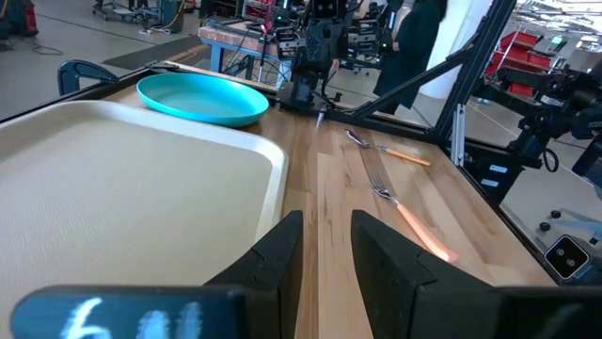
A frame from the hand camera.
1. Compared with panning right, does panning the camera left carry less or more chance of the orange handle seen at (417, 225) blocking the middle of the view?
less
2. If this picture were projected onto a translucent screen, which side would the orange handle be on for someone watching from behind it: left or right?
left
